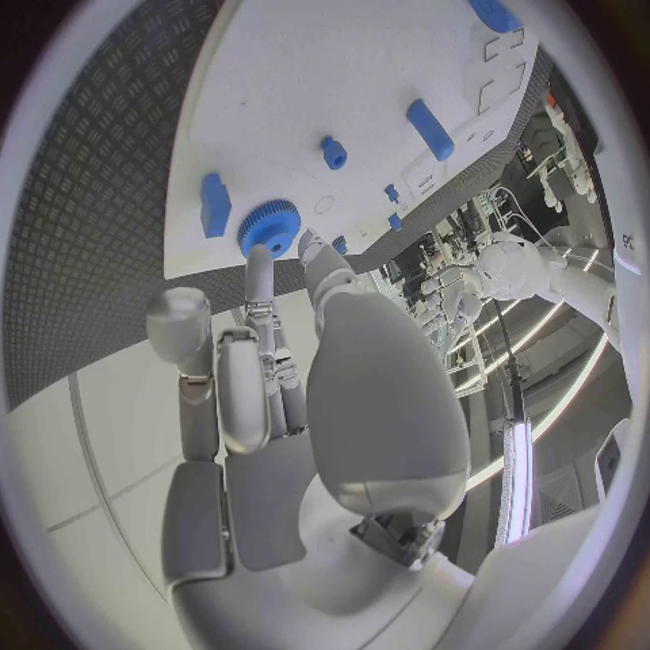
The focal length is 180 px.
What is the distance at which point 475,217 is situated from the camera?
0.575 meters

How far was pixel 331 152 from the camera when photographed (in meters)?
0.091

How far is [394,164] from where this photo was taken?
16.5 centimetres

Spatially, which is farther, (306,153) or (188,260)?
(188,260)

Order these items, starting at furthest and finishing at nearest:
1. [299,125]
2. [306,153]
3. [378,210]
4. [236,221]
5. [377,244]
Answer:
[377,244] → [378,210] → [236,221] → [306,153] → [299,125]

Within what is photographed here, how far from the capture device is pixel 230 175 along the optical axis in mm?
92

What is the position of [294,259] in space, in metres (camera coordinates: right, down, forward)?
(-0.038, -0.080, 0.270)

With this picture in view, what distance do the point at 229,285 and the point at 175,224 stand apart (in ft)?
0.430

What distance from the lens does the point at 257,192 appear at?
118mm

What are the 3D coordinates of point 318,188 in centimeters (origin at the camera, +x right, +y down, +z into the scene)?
(-0.1, -10.0, 15.1)

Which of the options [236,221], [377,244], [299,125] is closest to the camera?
[299,125]

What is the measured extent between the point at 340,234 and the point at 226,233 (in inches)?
7.15

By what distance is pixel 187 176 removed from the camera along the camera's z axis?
7.5 centimetres

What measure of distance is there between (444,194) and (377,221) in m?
0.213

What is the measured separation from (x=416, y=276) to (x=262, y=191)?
191.3 centimetres

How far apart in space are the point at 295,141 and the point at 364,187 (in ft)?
0.385

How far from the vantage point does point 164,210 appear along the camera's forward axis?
0.282ft

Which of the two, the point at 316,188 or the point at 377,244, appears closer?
the point at 316,188

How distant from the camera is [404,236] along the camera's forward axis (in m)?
0.494

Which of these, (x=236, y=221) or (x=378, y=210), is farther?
(x=378, y=210)

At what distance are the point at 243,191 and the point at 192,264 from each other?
0.078m

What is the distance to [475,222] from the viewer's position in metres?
0.583

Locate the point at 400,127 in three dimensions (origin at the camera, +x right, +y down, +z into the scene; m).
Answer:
(0.069, -0.135, 0.113)
